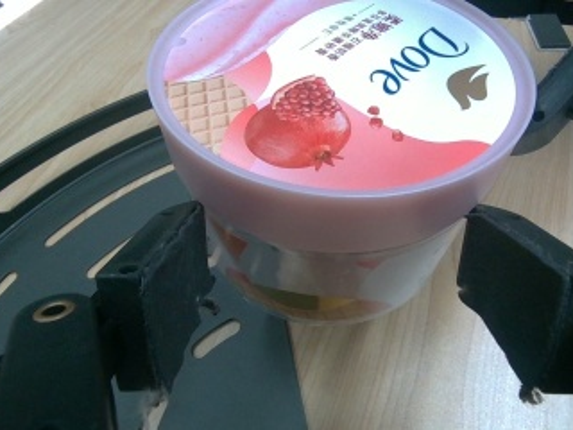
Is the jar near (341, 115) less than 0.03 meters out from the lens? No
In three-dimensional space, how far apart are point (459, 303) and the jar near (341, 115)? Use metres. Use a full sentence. The actual distance between point (459, 303) and the jar near (341, 115) is close to 0.142 meters.
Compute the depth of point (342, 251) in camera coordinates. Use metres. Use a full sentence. The distance from the camera to point (342, 251) is 0.077 meters.
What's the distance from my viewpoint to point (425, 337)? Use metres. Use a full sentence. Measured from the camera, point (425, 337) is 0.175 meters away.
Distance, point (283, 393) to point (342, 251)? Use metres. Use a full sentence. The 3D distance between point (283, 393) and point (342, 251) comes to 0.117 meters.
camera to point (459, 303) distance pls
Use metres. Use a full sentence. The distance between the lens and point (459, 303) is 0.182 meters.
